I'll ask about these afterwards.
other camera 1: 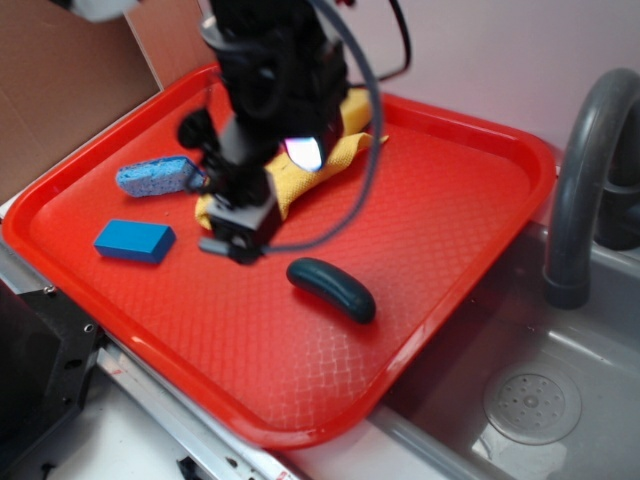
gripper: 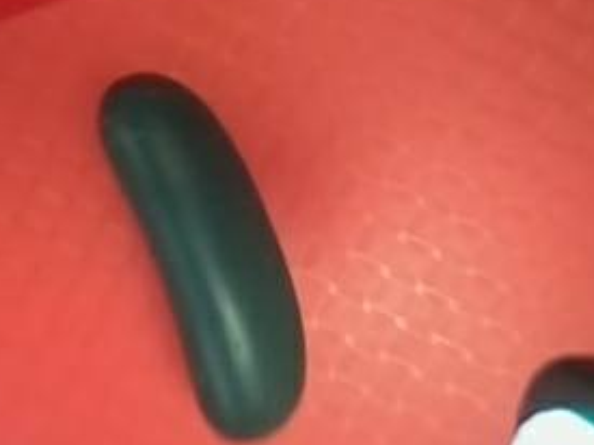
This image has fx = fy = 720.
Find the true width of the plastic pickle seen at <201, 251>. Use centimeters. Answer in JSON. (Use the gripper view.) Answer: {"result_cm": 2.4}
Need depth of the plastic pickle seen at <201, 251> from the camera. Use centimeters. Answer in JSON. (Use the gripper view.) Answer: {"result_cm": 14.3}
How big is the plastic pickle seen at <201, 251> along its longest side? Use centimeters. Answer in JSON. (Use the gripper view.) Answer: {"result_cm": 7.9}
